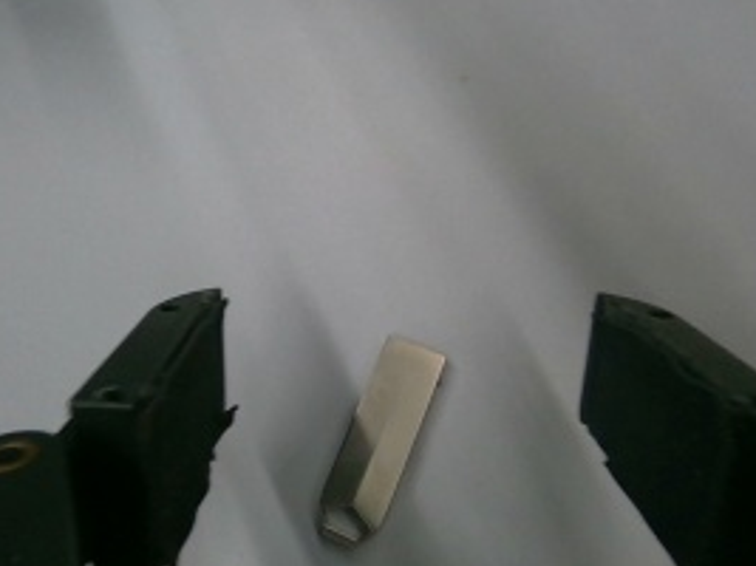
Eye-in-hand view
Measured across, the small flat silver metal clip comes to 1.1cm.
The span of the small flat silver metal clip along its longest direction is 3.9cm.
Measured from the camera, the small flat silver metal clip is 11.4cm away.
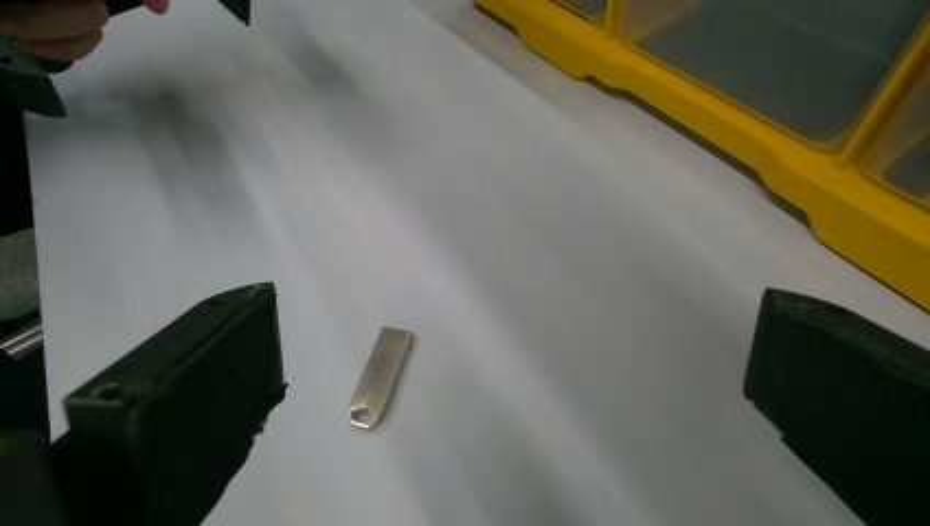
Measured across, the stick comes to 1.4cm.
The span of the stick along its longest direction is 3.8cm.
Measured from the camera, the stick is 17.3cm away.
